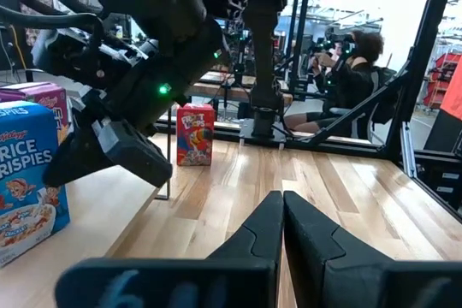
Q: In the wrist cam view, is the blue cereal box @ [25, 204] up or down from where the gripper points, and by how much, in millimeters? Digits only. Positive means down.
A: 68
Q: Is the Raisin Bran box @ [44, 93] located on the left relative to the gripper in this image? Answer yes or no.
A: Yes
Q: In order to align with the blue cereal box @ [25, 204], should the arm translate left or right?
A: left
Q: How far in the gripper's pointing direction does the blue cereal box @ [25, 204] lie beyond the fingertips, in millimeters? Digits only.
A: 116
